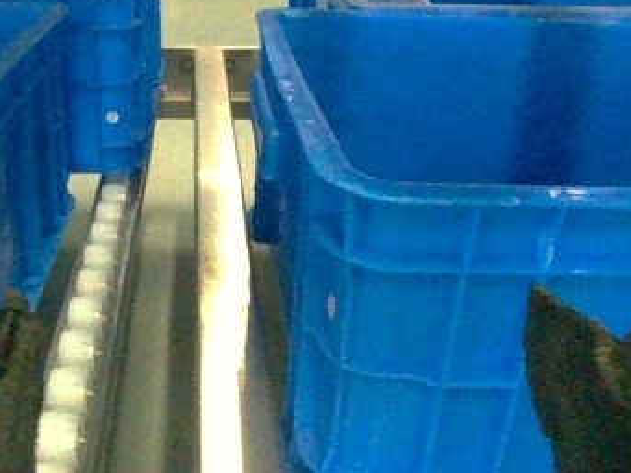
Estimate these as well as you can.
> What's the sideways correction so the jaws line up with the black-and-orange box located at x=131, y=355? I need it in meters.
The camera can't see the black-and-orange box from here.
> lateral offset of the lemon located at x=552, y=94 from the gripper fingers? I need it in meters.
I don't see a lemon.
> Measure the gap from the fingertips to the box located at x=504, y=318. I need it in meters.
about 0.187 m
